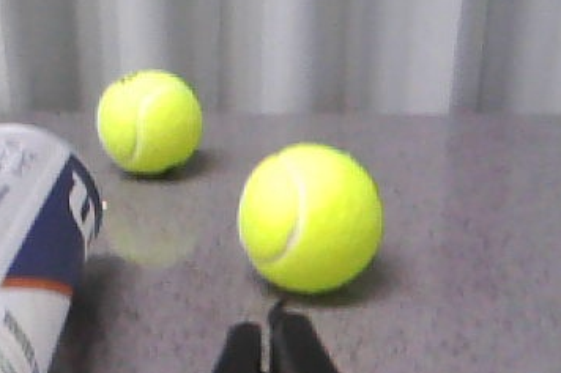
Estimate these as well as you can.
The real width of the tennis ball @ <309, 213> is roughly 7 cm.
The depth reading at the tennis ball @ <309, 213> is 33 cm.
